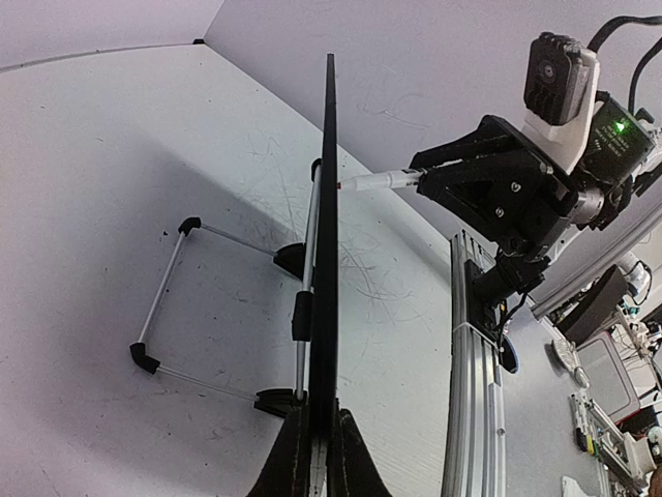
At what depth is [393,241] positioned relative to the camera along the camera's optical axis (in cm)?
57.5

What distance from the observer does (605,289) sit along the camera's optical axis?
3.169 feet

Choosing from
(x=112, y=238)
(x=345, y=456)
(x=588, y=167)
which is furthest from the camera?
(x=112, y=238)

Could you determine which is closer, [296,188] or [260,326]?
[260,326]

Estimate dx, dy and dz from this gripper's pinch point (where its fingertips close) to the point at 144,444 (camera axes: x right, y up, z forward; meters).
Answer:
(-0.118, -0.082, 0.092)

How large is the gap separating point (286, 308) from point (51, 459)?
0.248 metres

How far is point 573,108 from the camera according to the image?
0.545ft

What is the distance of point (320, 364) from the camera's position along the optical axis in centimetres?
7.6

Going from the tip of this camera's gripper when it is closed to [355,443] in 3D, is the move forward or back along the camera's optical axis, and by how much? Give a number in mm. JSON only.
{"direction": "back", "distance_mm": 21}

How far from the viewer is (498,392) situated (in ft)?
1.427

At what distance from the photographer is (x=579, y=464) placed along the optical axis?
468mm

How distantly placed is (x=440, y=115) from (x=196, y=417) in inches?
25.86

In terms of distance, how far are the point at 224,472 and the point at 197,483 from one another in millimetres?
22

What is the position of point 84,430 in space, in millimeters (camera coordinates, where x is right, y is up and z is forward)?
(-151, -120, 167)

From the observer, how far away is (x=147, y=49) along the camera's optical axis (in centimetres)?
51.8

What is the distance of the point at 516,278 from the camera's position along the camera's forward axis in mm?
539

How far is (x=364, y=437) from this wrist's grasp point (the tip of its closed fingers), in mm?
239

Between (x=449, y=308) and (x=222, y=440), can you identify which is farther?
(x=449, y=308)

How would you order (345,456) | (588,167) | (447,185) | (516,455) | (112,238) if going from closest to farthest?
(345,456) < (447,185) < (588,167) < (112,238) < (516,455)

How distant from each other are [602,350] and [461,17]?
5.012 feet

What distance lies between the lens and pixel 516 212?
0.693 ft

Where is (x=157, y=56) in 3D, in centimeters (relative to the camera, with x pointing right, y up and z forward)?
(-29.4, 33.2, 52.4)

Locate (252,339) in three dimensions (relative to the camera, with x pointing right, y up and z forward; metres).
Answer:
(-0.061, -0.085, 0.296)

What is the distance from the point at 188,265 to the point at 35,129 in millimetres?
235

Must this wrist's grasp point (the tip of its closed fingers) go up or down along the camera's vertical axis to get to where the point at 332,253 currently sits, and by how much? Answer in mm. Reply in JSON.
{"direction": "up", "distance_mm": 49}

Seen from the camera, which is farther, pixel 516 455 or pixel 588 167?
pixel 516 455

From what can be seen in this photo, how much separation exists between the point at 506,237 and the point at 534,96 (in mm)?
97
